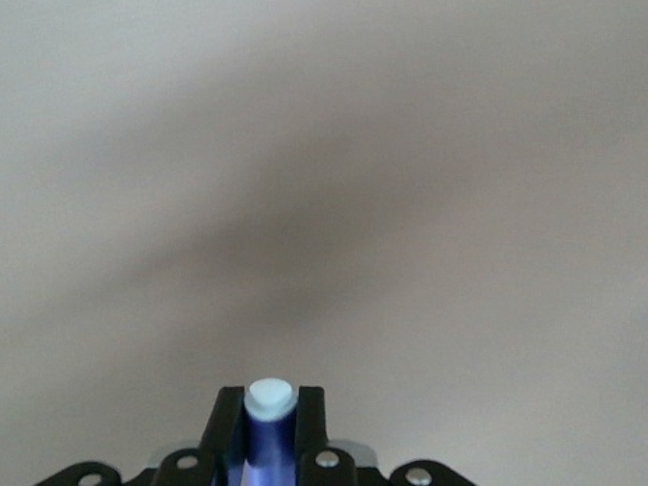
the spot at (35,334) or the spot at (509,309) nearer to camera
Tell me briefly.
That would be the spot at (35,334).
Distance from the spot at (601,136) to the spot at (164,293)? Tell me briefly.
It comes to 266 mm.
Please report the distance between the lens and the spot at (601,136). Tell me briefly.
316 mm from the camera.
